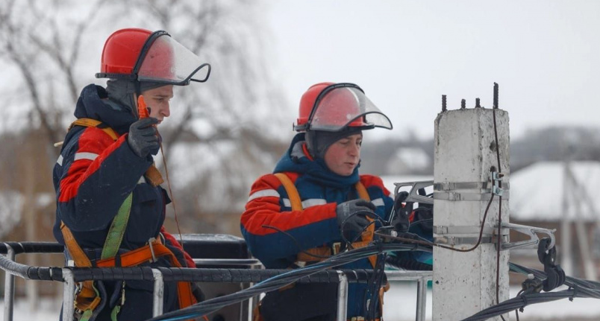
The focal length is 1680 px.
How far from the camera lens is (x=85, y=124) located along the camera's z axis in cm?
662

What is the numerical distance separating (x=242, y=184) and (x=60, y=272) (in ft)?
91.6

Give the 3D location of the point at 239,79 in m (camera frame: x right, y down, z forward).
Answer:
(-1.22, -1.63, 33.72)

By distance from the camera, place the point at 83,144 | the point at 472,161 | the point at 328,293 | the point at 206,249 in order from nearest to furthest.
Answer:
the point at 472,161 → the point at 83,144 → the point at 328,293 → the point at 206,249

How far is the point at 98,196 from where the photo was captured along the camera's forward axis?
5868 millimetres

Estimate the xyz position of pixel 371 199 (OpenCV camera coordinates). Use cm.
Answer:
(35, 19, 823)

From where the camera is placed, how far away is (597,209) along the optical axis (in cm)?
7279

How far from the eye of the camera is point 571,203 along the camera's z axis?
7055cm

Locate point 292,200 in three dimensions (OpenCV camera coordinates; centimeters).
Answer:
(-3, 19, 779)

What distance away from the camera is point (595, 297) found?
6166 millimetres

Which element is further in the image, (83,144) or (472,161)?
(83,144)

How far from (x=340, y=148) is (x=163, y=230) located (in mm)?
1140

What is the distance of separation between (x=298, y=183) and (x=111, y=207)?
85.1 inches

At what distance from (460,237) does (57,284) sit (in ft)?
104

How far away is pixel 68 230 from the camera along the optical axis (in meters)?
6.40

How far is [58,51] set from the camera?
31507mm

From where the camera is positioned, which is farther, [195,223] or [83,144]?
[195,223]

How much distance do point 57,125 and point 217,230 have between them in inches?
188

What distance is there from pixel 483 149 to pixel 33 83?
2664 centimetres

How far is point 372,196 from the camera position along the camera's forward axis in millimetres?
8265

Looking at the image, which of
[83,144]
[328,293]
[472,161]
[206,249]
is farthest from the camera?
[206,249]

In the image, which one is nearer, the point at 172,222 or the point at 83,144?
the point at 83,144

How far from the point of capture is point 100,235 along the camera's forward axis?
6.39m
